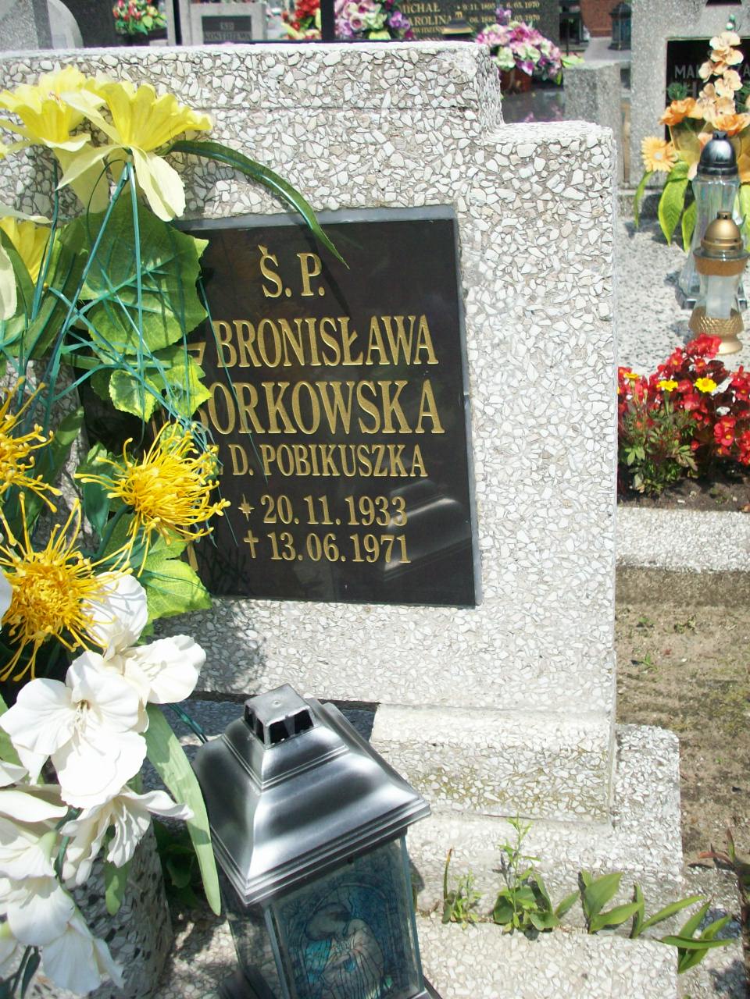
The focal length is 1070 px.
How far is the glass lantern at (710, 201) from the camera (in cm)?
232.0
